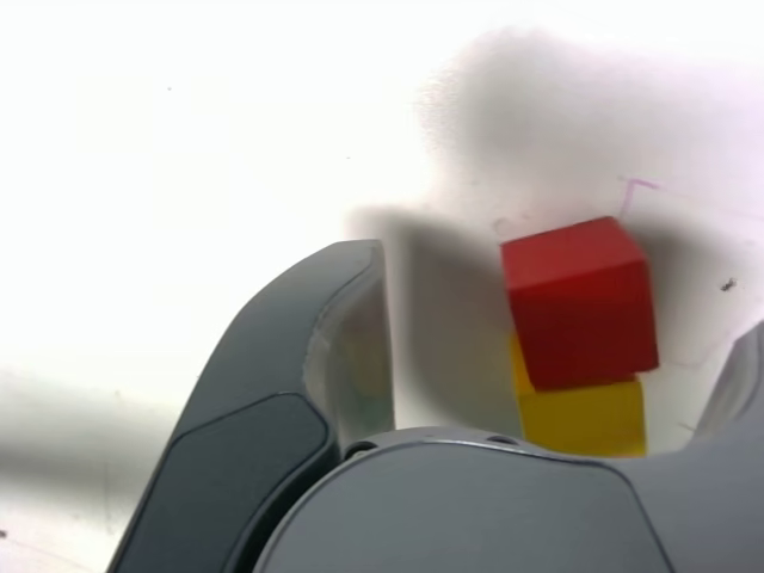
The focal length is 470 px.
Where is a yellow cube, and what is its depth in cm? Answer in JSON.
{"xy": [592, 420], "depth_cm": 15.0}
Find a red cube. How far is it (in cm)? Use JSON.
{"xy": [577, 279], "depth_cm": 13.3}
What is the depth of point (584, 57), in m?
0.145
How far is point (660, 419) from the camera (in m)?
0.202
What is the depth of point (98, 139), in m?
0.187
